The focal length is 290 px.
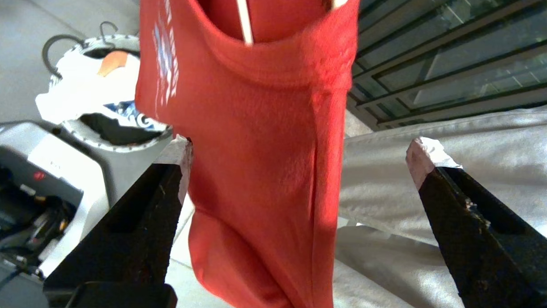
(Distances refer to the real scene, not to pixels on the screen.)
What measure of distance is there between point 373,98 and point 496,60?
0.501 m

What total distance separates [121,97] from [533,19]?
3.531 ft

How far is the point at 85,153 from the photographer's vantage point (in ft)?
3.349

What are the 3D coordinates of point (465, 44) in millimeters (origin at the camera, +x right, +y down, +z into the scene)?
(508, -291, 756)

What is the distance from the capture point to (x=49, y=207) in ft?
3.156

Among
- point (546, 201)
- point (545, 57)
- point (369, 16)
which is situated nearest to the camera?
point (546, 201)

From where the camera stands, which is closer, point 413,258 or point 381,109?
point 413,258

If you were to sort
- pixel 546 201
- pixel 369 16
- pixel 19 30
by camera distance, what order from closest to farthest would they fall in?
pixel 546 201, pixel 369 16, pixel 19 30

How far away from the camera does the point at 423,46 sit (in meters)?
0.845

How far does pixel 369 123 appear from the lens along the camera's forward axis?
4.281 feet

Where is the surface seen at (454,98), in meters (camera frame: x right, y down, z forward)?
(0.595, -0.183, 0.941)

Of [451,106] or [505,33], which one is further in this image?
[451,106]

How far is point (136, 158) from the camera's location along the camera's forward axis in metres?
1.211

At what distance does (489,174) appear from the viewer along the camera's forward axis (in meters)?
0.364

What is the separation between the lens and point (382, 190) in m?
0.481

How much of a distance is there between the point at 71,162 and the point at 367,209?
936mm

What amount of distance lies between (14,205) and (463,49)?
1.401m

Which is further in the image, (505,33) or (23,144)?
(23,144)

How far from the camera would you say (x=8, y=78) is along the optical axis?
112.2 cm

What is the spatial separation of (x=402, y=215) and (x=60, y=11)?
144.9 cm

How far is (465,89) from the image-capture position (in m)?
0.885

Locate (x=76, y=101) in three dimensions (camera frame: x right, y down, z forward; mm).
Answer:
(-587, -156, 871)

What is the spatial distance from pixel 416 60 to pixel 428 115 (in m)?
0.269
